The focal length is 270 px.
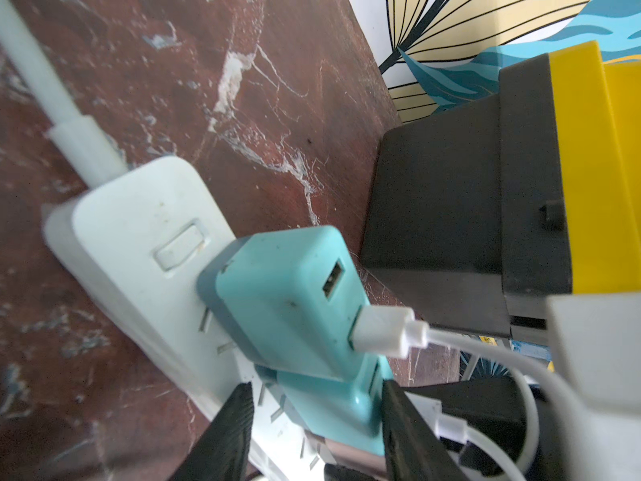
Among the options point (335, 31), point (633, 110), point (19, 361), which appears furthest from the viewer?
point (335, 31)

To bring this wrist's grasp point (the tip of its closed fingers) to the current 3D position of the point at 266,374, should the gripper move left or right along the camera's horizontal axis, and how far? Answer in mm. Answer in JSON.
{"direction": "left", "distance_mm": 18}

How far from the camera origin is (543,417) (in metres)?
0.110

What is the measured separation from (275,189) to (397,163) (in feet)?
0.451

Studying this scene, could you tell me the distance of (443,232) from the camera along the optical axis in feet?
0.631

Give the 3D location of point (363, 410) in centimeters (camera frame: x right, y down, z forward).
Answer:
(1.3, 4.9, 8.4)

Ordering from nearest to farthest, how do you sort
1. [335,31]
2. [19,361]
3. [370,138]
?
[19,361] < [335,31] < [370,138]

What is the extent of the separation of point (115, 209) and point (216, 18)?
11.3 cm

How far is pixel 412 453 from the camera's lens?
0.216ft

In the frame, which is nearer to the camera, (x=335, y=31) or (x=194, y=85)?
(x=194, y=85)

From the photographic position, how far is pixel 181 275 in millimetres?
77

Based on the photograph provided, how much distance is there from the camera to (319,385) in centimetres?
8.6

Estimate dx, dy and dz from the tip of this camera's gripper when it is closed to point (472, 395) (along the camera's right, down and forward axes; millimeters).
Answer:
(70, 15, 27)

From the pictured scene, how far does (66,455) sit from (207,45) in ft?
0.510

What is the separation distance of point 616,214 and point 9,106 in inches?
9.57

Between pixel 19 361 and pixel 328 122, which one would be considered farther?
pixel 328 122

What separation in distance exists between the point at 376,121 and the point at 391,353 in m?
0.248

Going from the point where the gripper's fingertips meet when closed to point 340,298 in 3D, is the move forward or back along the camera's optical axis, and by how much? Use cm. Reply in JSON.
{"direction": "back", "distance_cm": 2.1}

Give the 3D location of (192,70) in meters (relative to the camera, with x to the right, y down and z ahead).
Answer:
(-0.057, -0.071, 0.118)

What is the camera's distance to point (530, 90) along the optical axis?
189 millimetres

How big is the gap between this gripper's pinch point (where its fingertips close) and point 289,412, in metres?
0.026

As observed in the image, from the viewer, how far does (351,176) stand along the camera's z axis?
0.229 m

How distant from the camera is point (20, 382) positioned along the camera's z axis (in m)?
0.074

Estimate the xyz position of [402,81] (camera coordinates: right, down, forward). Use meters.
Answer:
(0.101, -0.185, 0.336)

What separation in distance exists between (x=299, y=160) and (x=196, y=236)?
0.354ft

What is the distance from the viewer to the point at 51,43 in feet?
0.265

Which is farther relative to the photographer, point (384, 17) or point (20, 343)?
point (384, 17)
